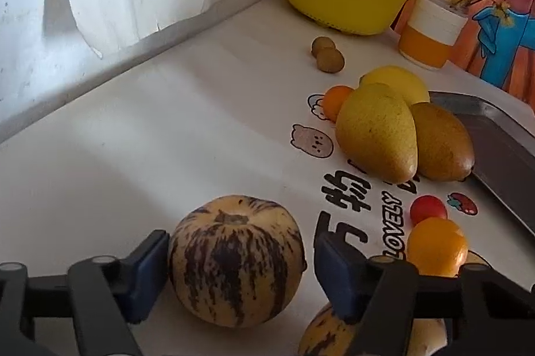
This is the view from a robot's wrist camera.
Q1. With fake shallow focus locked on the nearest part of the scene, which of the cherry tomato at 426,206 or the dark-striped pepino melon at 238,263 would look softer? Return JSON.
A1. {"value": "the cherry tomato"}

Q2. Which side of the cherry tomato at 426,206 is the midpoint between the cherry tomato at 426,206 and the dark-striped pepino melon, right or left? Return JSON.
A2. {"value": "left"}

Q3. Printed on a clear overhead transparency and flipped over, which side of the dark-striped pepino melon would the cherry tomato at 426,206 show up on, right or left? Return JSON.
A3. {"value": "left"}

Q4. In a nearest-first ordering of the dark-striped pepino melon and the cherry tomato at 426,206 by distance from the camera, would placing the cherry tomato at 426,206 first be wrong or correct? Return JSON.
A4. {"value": "wrong"}

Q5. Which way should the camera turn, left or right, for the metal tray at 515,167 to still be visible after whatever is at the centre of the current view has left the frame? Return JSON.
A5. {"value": "right"}

